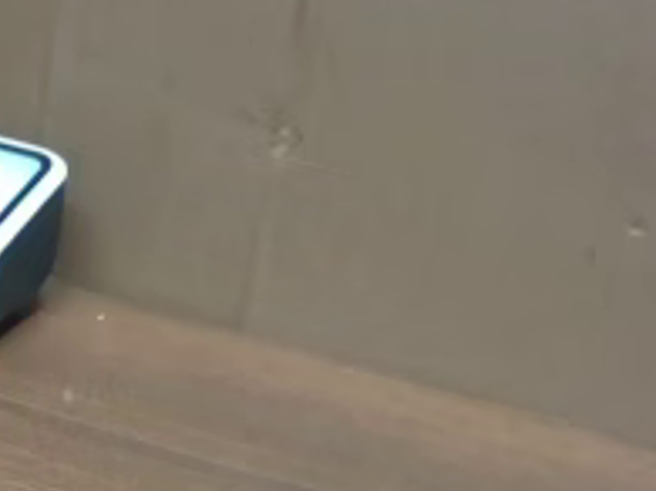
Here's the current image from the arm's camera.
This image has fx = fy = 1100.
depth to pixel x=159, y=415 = 54cm
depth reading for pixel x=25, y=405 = 52cm
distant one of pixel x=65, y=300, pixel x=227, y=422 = pixel x=65, y=300
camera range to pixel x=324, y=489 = 51cm
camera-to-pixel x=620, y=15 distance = 58cm
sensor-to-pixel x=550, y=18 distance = 59cm
